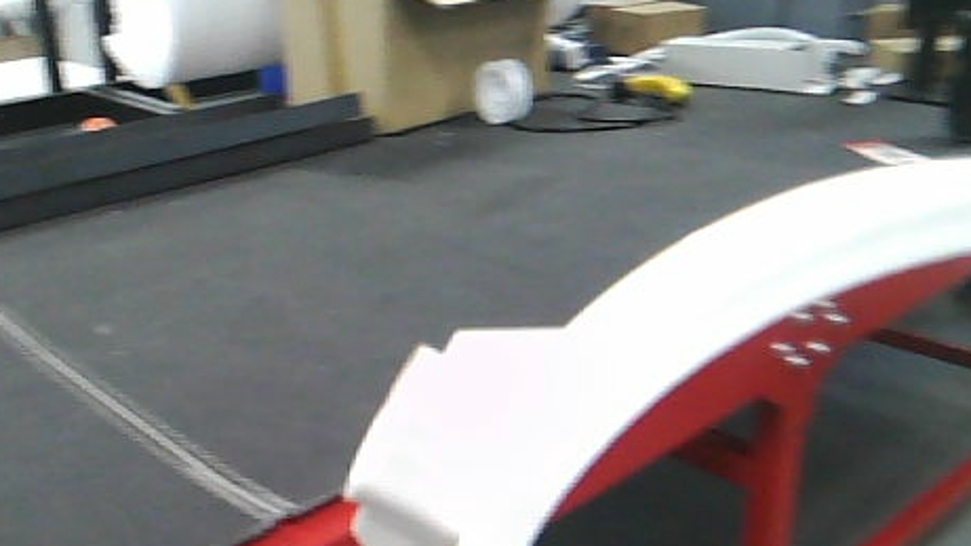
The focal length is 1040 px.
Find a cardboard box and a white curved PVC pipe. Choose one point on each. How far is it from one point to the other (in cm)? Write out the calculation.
Cardboard box: at (632, 24), depth ≈ 218.7 cm
White curved PVC pipe: at (491, 424), depth ≈ 10.5 cm
Difference in the image plane ≈ 84.6 cm
Depth difference = 218.7 - 10.5 = 208.2 cm
Distance = sqrt(difference in the image plane^2 + depth difference^2) = sqrt(84.6^2 + 208.2^2) = 224.7 cm
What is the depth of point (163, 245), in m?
1.29
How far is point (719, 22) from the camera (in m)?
2.32
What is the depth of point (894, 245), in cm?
11.0
